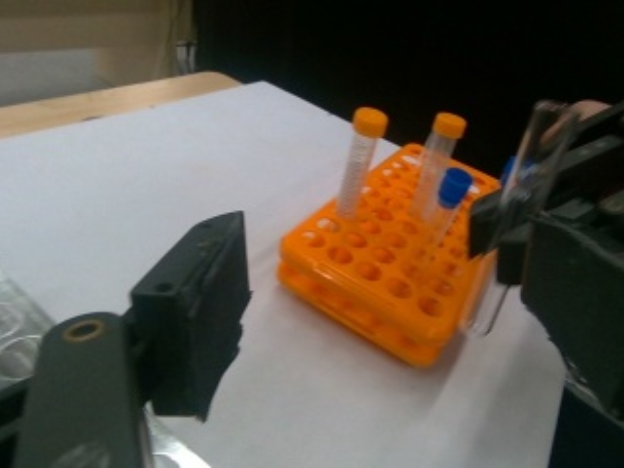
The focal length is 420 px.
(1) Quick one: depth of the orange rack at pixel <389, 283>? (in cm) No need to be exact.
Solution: ~27 cm.
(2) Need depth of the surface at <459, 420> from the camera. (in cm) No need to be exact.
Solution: ~26 cm.
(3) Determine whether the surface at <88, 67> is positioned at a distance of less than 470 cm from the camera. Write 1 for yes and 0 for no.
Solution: 1
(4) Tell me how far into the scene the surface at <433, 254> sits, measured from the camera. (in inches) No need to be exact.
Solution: ~12 in.
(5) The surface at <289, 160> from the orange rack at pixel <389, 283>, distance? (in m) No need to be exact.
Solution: ~0.24 m.
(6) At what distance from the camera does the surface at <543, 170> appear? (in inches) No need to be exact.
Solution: ~6 in.
